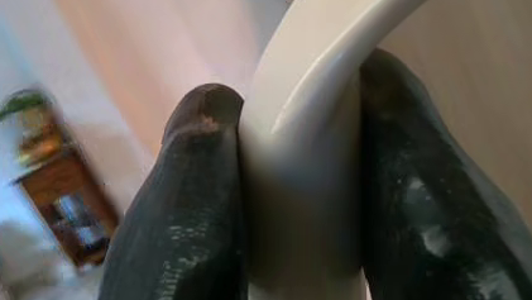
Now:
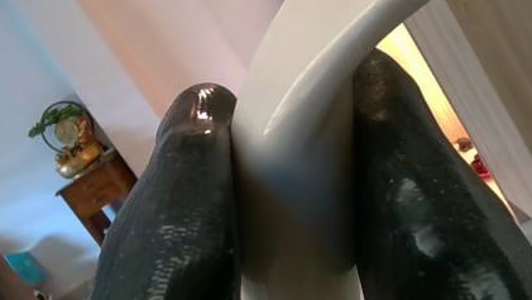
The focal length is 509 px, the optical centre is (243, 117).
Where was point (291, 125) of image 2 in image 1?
moved
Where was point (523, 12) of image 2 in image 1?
[443, 78]
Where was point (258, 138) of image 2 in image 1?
moved
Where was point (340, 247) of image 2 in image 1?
on the gripper
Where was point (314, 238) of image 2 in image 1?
on the gripper
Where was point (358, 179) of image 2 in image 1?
on the gripper
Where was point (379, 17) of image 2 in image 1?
on the gripper
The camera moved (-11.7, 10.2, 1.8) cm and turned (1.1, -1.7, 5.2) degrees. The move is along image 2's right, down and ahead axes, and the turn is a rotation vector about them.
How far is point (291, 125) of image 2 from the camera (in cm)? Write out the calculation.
Same point in image 1: it moved, so can't triangulate
Depth by eye ≈ 6.7 cm
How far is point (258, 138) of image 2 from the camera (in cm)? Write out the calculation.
Same point in image 1: it moved, so can't triangulate
Depth by eye ≈ 7.0 cm
